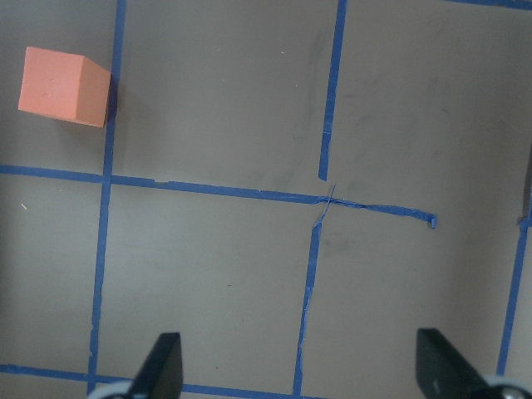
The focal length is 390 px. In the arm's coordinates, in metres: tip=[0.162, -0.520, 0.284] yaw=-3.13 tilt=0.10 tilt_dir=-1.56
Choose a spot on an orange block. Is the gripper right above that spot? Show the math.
Orange block: pixel (65, 87)
Where the gripper would land: (280, 249)
Error right in the picture ≈ -0.205 m
Error up in the picture ≈ 0.168 m
Picture right, in the arm's axes = (cos(yaw), sin(yaw)) = (cos(-3.13), sin(-3.13)) = (-1.000, -0.012)
Picture up, in the arm's axes = (-sin(yaw), cos(yaw)) = (0.012, -1.000)
Move = error right · picture right + error up · picture up = -0.205 · (-1.000, -0.012) + 0.168 · (0.012, -1.000) = (0.207, -0.166) m
Target = tip + move = (0.162, -0.520) + (0.207, -0.166) = (0.369, -0.686) m
Distance to move = √(0.207² + (-0.166)²) = 0.265 m
Lined up (within 0.02 m)? 0.265 ≥ 0.02, so no
